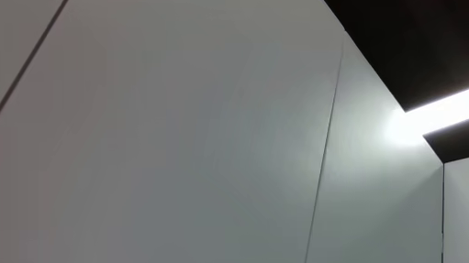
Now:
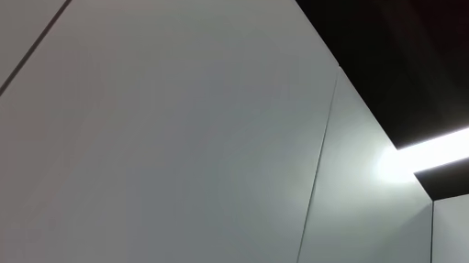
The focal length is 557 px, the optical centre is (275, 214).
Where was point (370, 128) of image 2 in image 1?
[378, 92]
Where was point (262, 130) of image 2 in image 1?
[271, 101]
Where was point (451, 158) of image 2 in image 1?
[461, 118]
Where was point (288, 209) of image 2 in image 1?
[299, 178]
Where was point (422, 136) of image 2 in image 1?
[432, 96]
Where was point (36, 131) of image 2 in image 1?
[51, 113]
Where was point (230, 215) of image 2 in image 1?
[243, 187]
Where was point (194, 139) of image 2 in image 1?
[204, 113]
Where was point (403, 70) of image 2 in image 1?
[411, 29]
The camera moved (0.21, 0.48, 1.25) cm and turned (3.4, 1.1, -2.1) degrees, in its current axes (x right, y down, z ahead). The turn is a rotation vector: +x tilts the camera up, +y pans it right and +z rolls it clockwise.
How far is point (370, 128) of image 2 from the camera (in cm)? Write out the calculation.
Match in image 1: (378, 92)
Lens distortion: small
Without the rotation = (378, 92) rotated by (-3.4, -1.1, 2.1) degrees = (370, 130)
Shift in y = 130 - 128 = 2 px, too small to triangulate
Estimated depth ≈ 107.8 cm
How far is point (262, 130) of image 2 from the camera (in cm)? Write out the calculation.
Match in image 1: (271, 101)
Lens distortion: small
Without the rotation = (271, 101) rotated by (-3.4, -1.1, 2.1) degrees = (264, 135)
Shift in y = 135 - 130 = 5 px, too small to triangulate
Estimated depth ≈ 76.0 cm
